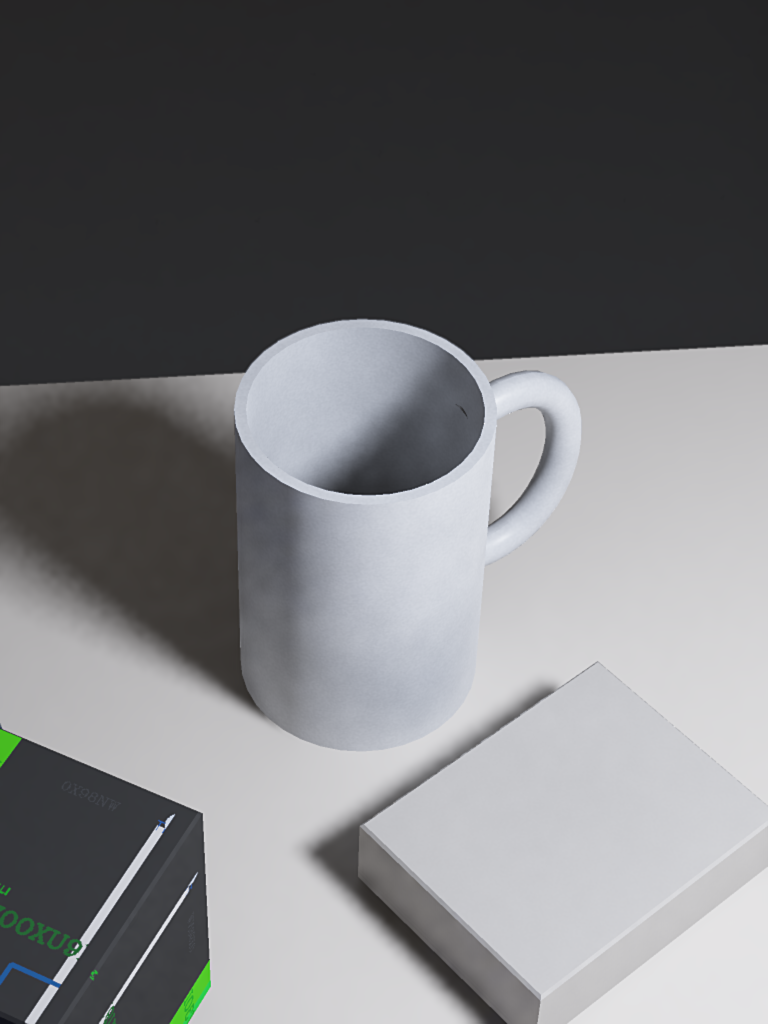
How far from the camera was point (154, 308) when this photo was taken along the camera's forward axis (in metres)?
1.73

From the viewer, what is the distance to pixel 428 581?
61.9cm

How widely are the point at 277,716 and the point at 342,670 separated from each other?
3.6cm

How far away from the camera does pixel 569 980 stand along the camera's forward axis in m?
0.59

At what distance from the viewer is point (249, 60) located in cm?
193.4

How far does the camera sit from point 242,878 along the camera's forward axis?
634mm

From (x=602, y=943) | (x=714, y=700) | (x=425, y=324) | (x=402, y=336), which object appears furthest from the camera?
(x=425, y=324)

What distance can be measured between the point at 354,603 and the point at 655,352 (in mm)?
196

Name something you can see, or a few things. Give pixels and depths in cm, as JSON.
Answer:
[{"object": "mug", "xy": [376, 568], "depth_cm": 60.9}]

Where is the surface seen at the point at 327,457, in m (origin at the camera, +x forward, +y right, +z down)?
(0.667, -0.015, -0.015)

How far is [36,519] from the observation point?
28.28 inches

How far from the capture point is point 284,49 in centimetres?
194.5

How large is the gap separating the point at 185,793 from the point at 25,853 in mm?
110

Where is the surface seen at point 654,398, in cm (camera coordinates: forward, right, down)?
(76.0, 8.4, -3.5)

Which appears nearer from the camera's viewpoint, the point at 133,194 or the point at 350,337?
the point at 350,337

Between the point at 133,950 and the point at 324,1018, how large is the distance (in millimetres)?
81

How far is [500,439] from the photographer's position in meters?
0.75

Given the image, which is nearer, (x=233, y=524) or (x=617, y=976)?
(x=617, y=976)
